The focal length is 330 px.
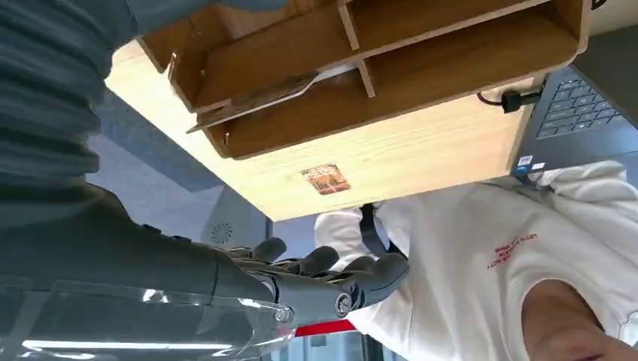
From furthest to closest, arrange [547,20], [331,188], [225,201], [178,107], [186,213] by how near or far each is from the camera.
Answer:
[186,213] → [225,201] → [331,188] → [178,107] → [547,20]

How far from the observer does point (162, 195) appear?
2087 millimetres

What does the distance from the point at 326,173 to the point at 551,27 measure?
0.361 meters

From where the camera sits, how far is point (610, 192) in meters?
0.612

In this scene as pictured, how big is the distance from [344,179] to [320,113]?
32.9cm

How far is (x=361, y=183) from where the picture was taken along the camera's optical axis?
1.758 feet

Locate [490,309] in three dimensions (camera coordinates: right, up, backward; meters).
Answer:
(0.324, -0.239, -0.610)

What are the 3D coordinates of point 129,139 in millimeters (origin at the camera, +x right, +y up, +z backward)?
(-934, 213, -1586)

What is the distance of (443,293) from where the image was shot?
662 millimetres

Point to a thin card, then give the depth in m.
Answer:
(326,180), 0.518 m

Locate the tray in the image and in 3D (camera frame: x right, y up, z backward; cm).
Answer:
(466, 56), at (7.8, 6.7, -17.1)

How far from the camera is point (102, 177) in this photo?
1.866m

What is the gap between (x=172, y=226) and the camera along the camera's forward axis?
8.254ft

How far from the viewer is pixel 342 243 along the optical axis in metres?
0.733

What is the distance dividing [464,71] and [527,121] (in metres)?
0.300

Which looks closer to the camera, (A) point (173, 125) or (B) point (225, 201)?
(A) point (173, 125)

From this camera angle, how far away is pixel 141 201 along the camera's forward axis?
2137 mm

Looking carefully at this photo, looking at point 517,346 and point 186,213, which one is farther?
point 186,213

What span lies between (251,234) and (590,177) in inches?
44.66
